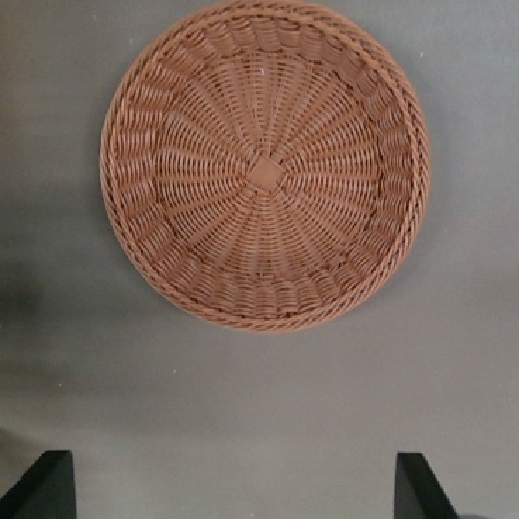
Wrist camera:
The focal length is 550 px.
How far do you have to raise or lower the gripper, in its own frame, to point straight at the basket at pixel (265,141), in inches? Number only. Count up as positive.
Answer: 5.0
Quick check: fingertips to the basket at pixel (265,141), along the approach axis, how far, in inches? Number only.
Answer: 14.8
